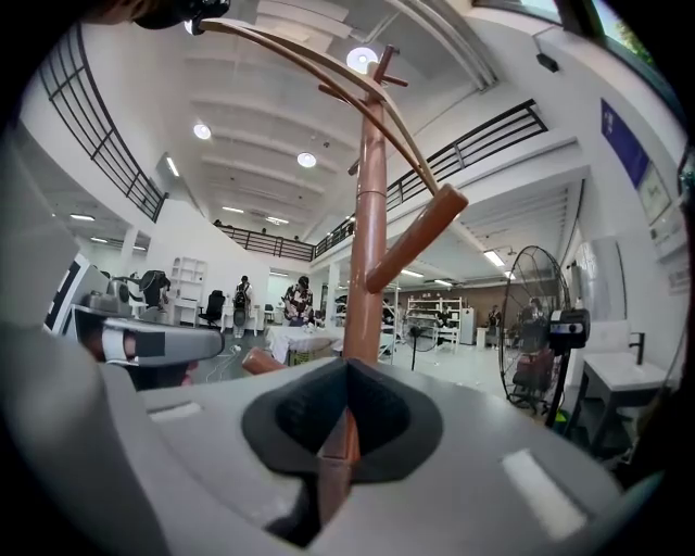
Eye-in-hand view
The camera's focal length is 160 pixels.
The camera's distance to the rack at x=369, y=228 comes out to 14.6 cm.
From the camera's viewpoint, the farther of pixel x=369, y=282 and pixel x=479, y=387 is pixel x=479, y=387.
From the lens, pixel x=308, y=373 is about 8.0 cm away.
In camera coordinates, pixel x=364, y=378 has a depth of 8.1 cm.
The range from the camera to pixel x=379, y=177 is 15.7 cm.
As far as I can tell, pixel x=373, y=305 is 13.5 cm from the camera.
